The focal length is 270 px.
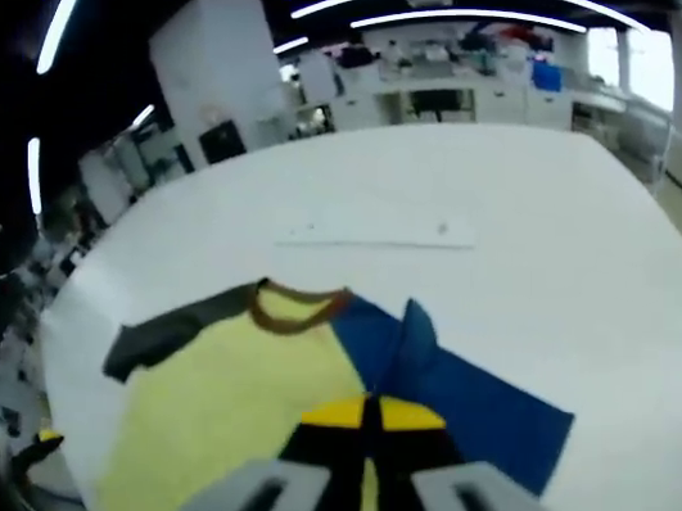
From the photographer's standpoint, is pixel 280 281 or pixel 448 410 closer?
pixel 448 410

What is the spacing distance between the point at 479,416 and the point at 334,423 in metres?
0.15

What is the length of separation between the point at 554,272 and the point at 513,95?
2.02 metres

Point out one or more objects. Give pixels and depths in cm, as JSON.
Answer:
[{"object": "strip", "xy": [379, 234], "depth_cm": 37.0}, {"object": "collar", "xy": [296, 308], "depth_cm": 29.8}, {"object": "blue sleeve", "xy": [469, 389], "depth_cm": 17.8}]

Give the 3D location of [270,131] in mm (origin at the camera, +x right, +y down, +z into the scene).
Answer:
(-769, -1320, 2593)

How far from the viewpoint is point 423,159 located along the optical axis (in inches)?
21.33

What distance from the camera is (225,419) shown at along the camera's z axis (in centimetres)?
21.1

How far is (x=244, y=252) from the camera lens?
439 mm

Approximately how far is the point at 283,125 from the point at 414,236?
9.051 feet

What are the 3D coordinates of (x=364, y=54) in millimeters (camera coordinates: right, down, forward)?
(272, -3138, 3329)

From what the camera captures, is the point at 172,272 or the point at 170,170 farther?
the point at 170,170

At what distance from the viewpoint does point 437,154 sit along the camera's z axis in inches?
21.71

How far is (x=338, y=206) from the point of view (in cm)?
46.7

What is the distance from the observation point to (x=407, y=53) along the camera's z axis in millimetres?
4499

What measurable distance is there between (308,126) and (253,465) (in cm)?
340.1

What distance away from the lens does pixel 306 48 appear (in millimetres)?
4302

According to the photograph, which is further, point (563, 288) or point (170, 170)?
point (170, 170)

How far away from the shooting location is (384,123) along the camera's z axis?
212.6 centimetres
